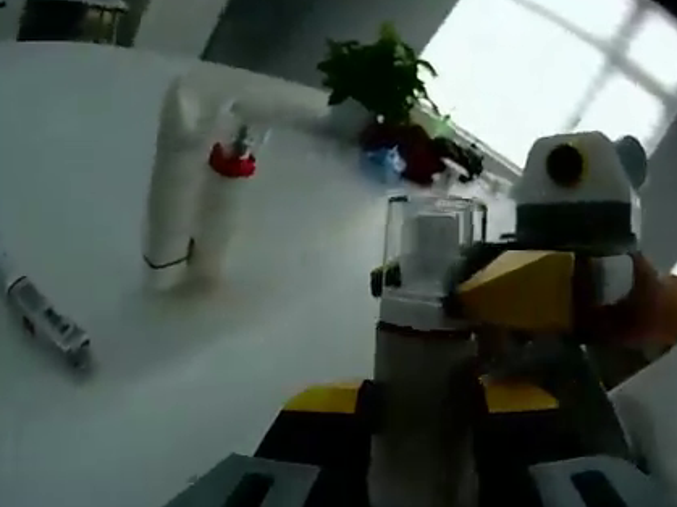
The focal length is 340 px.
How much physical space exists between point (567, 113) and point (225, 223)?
226.7 cm

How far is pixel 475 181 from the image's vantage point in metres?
1.547

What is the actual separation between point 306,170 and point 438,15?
7.101 feet

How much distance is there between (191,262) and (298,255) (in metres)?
0.159

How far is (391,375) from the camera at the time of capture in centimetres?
9.8

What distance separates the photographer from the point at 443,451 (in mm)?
91

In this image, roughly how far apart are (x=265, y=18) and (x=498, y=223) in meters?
2.897

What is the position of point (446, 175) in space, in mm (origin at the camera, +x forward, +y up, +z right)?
(1136, 276, 376)

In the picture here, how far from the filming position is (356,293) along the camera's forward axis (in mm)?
428

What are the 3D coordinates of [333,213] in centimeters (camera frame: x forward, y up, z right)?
(57.4, 6.6, -0.9)

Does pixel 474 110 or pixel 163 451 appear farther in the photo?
pixel 474 110

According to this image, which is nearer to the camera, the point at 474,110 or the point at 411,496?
the point at 411,496

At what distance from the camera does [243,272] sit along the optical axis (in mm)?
365

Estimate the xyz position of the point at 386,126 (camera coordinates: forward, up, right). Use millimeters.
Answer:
(1021, 400, 144)

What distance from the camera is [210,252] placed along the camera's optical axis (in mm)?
306

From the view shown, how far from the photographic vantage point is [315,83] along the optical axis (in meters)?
2.624

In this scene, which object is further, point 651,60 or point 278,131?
point 651,60

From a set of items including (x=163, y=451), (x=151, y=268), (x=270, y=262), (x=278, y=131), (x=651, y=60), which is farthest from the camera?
(x=651, y=60)

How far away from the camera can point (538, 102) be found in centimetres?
179.5

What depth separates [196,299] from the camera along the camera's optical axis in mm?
304

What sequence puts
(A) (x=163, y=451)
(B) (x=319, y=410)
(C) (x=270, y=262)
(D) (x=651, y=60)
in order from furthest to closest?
(D) (x=651, y=60)
(C) (x=270, y=262)
(A) (x=163, y=451)
(B) (x=319, y=410)

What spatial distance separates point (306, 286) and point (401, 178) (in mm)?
645

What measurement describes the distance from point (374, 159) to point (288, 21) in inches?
101.39
